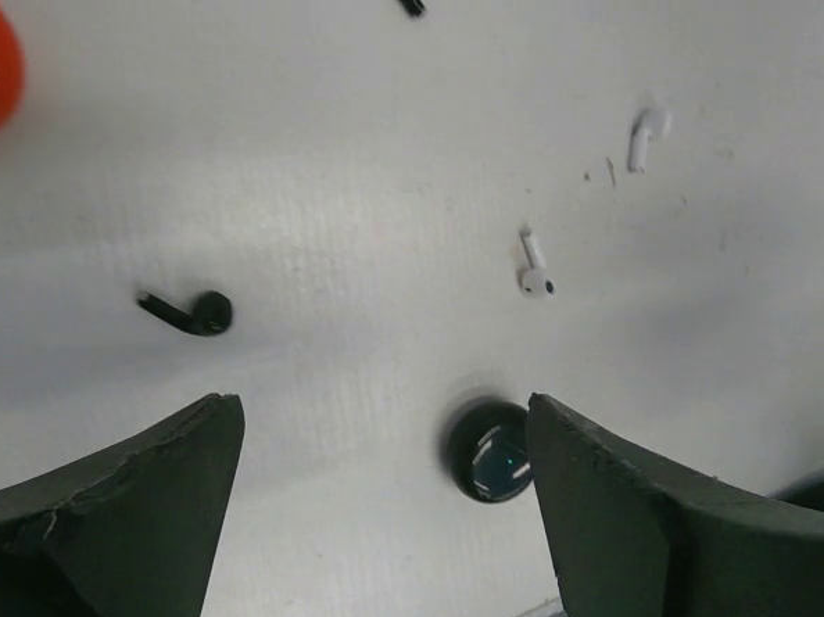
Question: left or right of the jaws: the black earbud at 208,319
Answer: Left.

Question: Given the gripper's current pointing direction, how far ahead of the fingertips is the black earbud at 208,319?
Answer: 4.8 cm.

